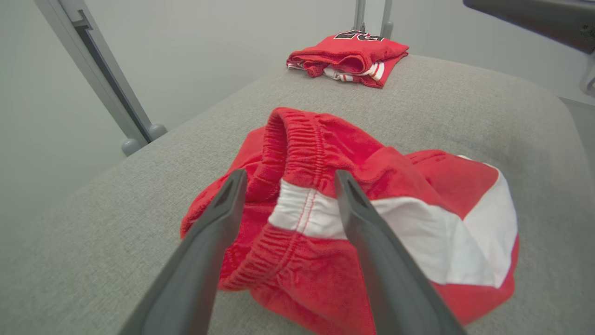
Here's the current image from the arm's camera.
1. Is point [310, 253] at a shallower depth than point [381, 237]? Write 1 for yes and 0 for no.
0
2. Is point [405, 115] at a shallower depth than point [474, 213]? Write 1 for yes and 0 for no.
0
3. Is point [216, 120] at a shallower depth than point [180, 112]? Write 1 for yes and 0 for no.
1
